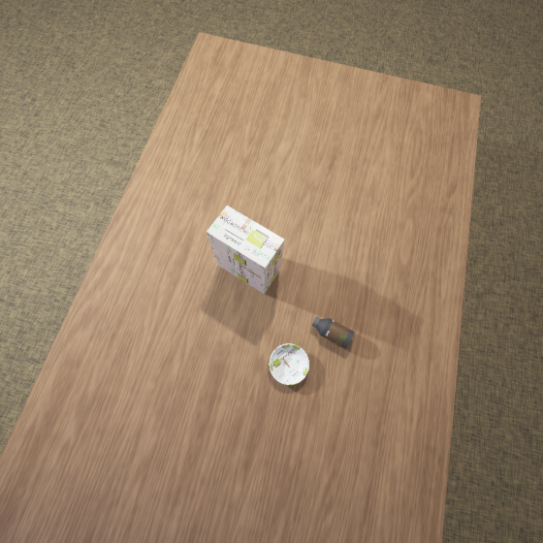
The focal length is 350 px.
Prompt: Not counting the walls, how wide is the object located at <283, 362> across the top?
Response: about 110 mm

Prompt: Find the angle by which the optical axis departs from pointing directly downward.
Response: about 19°

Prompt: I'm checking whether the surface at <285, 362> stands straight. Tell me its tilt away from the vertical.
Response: about 90°

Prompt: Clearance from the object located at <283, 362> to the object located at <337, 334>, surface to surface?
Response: about 68 mm

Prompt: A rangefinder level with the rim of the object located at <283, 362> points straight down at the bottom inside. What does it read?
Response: about 30 mm

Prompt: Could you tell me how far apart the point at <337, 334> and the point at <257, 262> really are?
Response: about 333 mm

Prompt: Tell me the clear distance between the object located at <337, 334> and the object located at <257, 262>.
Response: about 172 mm

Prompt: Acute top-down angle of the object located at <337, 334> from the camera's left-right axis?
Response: about 29°

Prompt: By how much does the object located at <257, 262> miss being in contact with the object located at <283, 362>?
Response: about 168 mm

